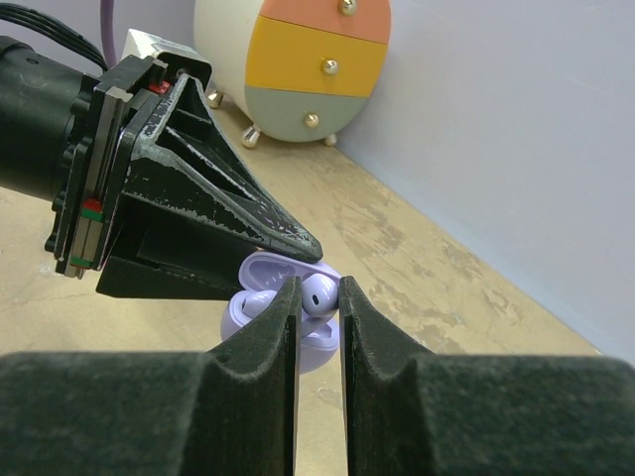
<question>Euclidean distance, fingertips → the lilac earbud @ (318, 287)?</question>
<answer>Around 4 millimeters, I'd say.</answer>
